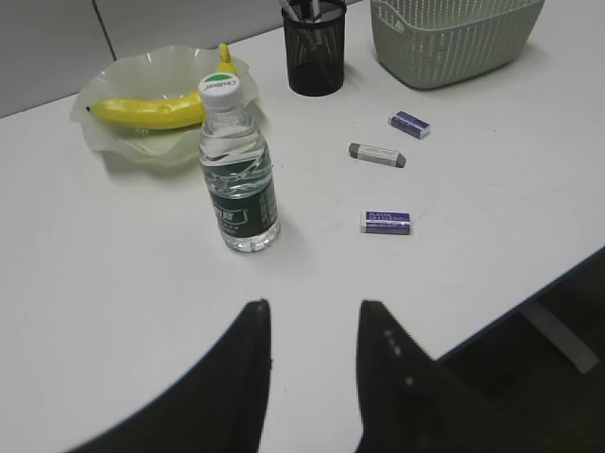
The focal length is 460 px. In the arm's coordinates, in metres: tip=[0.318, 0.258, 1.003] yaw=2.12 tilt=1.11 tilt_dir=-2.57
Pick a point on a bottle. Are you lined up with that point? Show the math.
Bottle: at (239, 179)
Spot straight below the gripper: below the picture
Offset right in the picture ≈ -0.060 m
Offset up in the picture ≈ 0.205 m
Picture right, in the arm's axes = (cos(yaw), sin(yaw)) = (cos(2.12), sin(2.12)) = (-0.522, 0.853)
Picture up, in the arm's axes = (-sin(yaw), cos(yaw)) = (-0.853, -0.522)
Move = offset right · picture right + offset up · picture up = -0.060 · (-0.522, 0.853) + 0.205 · (-0.853, -0.522) = (-0.144, -0.158) m
Target = tip + move = (0.318, 0.258) + (-0.144, -0.158) = (0.174, 0.100) m
Length of the move = √((-0.144)² + (-0.158)²) = 0.214 m
Lined up (within 0.02 m)? 0.214 ≥ 0.02, so no
